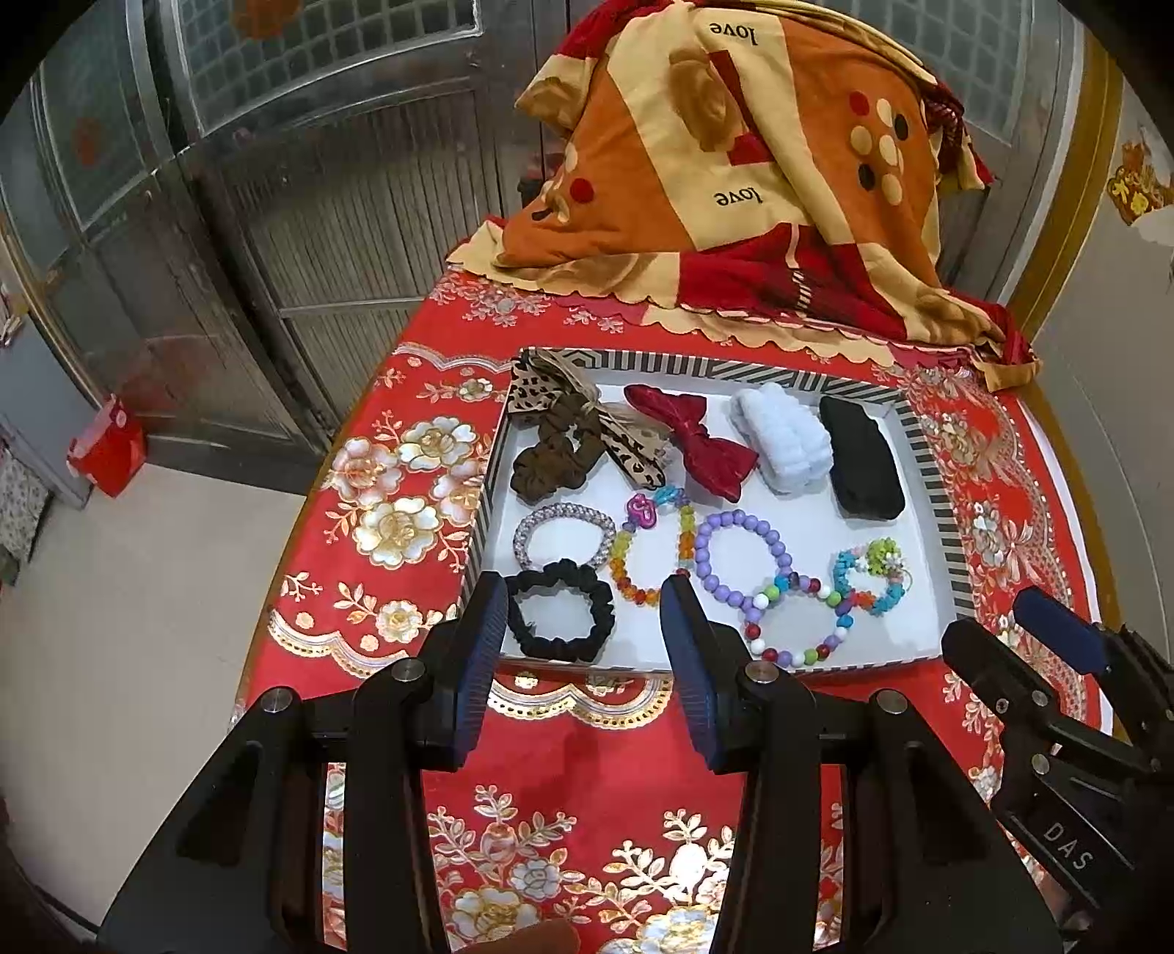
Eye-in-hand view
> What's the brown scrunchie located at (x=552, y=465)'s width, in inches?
Close to 1.6 inches.
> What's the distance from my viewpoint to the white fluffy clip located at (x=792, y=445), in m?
Looks like 0.287 metres.
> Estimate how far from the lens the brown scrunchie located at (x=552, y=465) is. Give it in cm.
28.8 centimetres.
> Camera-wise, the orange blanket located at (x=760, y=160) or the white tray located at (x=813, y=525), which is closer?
That would be the white tray.
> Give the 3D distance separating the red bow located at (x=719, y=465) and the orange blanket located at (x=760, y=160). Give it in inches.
The distance is about 15.6 inches.
